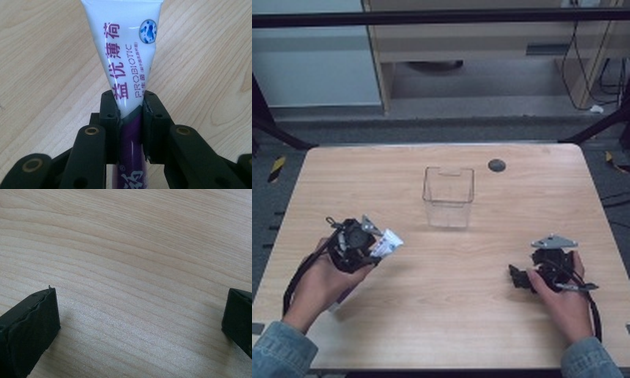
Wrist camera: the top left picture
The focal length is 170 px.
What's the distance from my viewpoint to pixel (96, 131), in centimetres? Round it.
7 cm
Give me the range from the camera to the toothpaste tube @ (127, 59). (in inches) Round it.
3 in
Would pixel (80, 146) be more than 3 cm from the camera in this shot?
yep
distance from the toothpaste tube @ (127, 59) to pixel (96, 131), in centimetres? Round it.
4 cm
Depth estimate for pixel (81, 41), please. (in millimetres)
184 mm
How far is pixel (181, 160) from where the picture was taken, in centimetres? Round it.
6 cm
